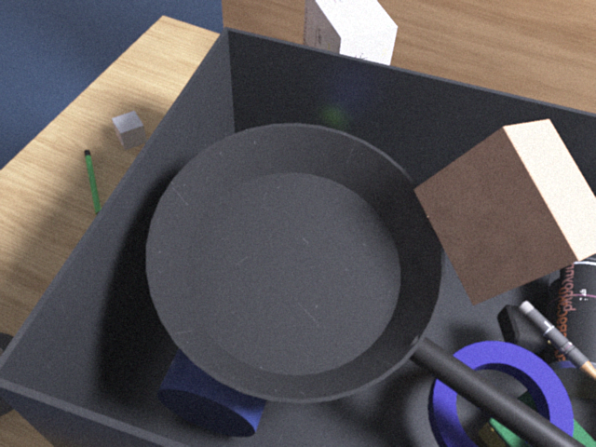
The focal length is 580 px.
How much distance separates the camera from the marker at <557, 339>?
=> 19.5 inches.
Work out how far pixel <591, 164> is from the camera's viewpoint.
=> 22.8 inches.
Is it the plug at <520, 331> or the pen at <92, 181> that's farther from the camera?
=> The pen.
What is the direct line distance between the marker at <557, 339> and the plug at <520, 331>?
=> 1.2 inches.
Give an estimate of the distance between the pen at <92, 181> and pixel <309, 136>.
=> 11.8 inches.
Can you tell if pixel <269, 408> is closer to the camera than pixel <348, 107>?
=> Yes.
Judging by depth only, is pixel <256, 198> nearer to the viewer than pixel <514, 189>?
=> No.
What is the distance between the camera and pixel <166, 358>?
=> 21.9 inches.
